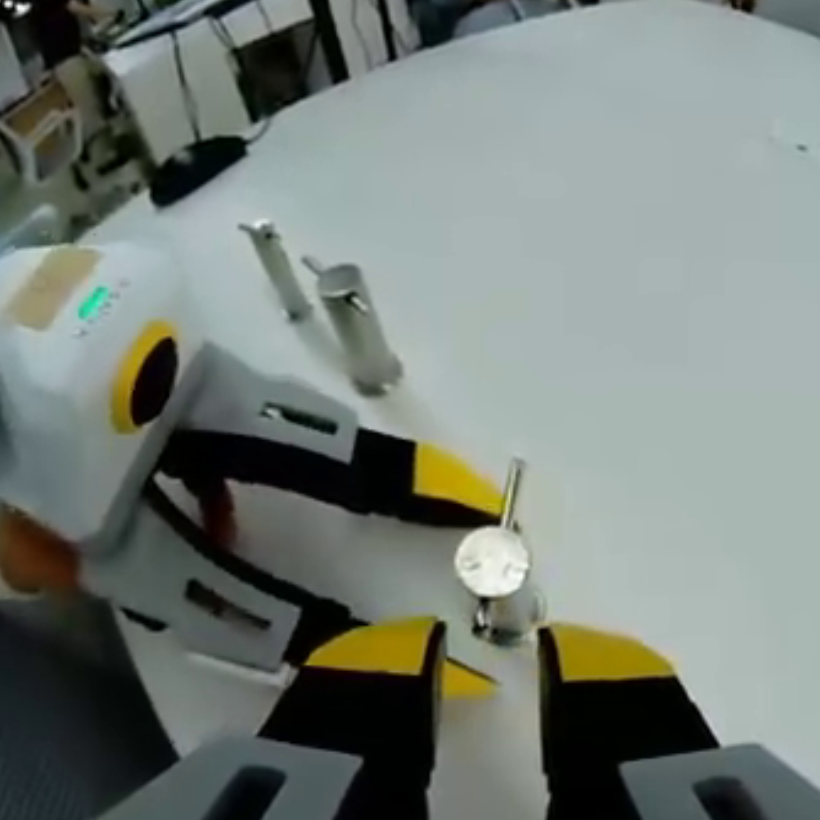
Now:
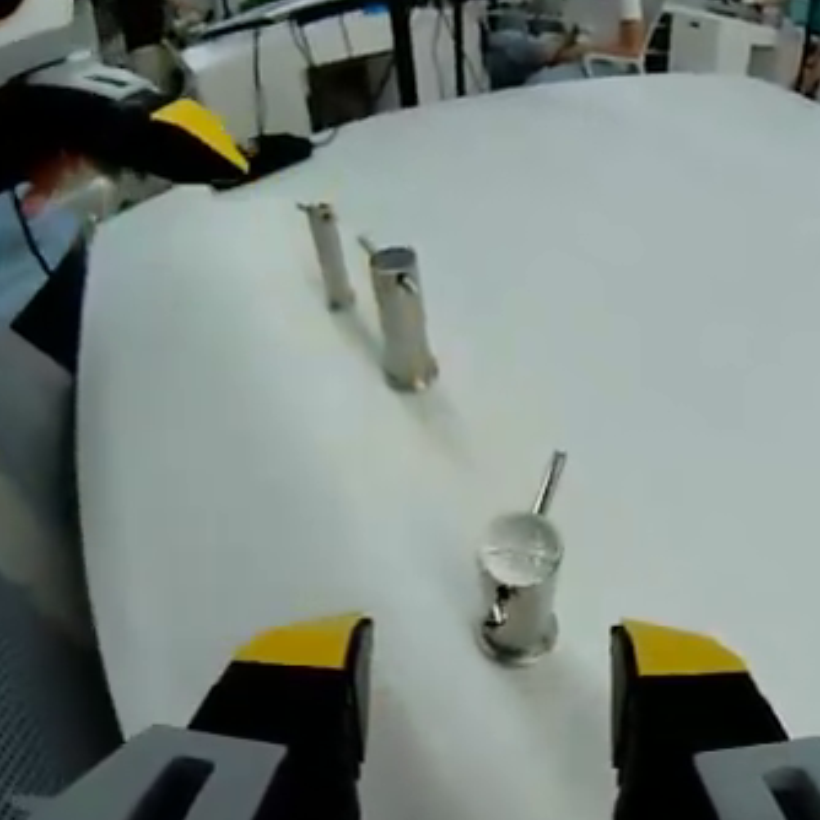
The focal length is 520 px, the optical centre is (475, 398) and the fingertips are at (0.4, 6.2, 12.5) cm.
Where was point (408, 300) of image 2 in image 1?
[361, 317]
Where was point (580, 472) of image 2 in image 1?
[548, 454]
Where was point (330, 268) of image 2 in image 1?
[282, 283]
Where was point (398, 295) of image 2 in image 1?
[351, 313]
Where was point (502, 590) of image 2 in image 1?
[481, 598]
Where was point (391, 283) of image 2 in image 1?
[341, 303]
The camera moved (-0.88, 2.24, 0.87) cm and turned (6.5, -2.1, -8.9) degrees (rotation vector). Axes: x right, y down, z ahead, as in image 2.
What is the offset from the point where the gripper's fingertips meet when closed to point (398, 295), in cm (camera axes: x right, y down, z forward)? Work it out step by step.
In image 1: (351, 313)
Lens distortion: small
Corrected for the turn = (351, 313) rotated by (-6.5, 2.1, 8.9) degrees = (382, 357)
Disparity in y = 357 − 295 = 62 px
Pixels from centre = 357 − 398 = -41 px
Depth = (focal length × move down − pixels from centre × move ahead) ÷ disparity = (520 × 2.24 − (-41) × 0.87) ÷ 62 = (1164.8 − (-35.67)) ÷ 62 = 1200.47 ÷ 62 = 19.4 cm
Right of the camera = (x − centre x) × depth ÷ focal length = (398 − 475) × 19.4 ÷ 520 = -2.9 cm
Down from the camera = (y − centre y) × depth ÷ focal length = (295 − 398) × 19.4 ÷ 520 = -3.8 cm
Offset = (right, down, depth) − fingertips = (-2.9, -3.8, 19.4) − (0.4, 6.2, 12.5) = (-3.3, -10.0, 6.9) cm
Would closing now pinch that exact spot? no
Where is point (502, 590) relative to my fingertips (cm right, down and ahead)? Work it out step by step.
In image 1: (481, 598)
Lens distortion: small
Corrected for the turn = (481, 598) rotated by (-6.5, 2.1, 8.9) degrees = (463, 669)
Disparity in y = 669 − 590 = 79 px
Pixels from centre = 669 − 398 = 271 px
Depth = (focal length × move down − pixels from centre × move ahead) ÷ disparity = (520 × 2.24 − 271 × 0.87) ÷ 79 = (1164.8 − 235.77) ÷ 79 = 929.03 ÷ 79 = 11.8 cm
Right of the camera ≈ 0.7 cm
Down from the camera ≈ 4.5 cm
Offset = (right, down, depth) − fingertips = (0.7, 4.5, 11.8) − (0.4, 6.2, 12.5) = (0.3, -1.7, -0.7) cm
Would closing now pinch that exact spot? maybe
